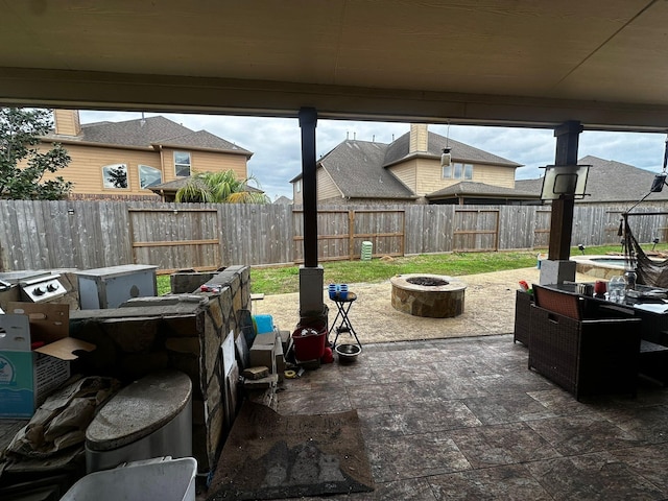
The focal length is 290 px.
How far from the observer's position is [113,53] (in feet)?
7.06

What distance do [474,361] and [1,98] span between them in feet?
16.1

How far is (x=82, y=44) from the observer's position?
2031 millimetres

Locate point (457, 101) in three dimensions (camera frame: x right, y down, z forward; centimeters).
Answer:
(126, -151, 293)

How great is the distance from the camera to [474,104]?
297 cm

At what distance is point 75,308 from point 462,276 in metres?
6.97

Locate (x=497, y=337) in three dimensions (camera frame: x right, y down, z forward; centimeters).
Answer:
(202, 108, 356)

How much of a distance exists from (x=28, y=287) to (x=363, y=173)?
12.7 m

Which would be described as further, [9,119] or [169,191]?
[169,191]

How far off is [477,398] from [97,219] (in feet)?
23.2

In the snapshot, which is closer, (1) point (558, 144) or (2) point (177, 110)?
(2) point (177, 110)

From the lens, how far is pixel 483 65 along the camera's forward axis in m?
2.38

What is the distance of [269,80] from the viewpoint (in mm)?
2609

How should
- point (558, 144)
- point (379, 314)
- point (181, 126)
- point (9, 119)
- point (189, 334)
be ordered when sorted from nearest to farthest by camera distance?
point (189, 334), point (558, 144), point (379, 314), point (9, 119), point (181, 126)

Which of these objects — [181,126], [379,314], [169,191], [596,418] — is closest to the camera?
[596,418]

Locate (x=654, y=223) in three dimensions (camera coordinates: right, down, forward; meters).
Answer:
(12.71, -1.05, 11.38)

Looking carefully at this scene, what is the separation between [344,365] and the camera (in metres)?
2.90

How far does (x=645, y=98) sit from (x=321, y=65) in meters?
3.44

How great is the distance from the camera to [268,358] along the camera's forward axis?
2.35 meters

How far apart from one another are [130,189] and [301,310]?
33.2 feet

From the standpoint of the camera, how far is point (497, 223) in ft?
33.1

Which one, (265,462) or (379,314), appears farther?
(379,314)

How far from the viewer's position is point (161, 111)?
2.73 metres
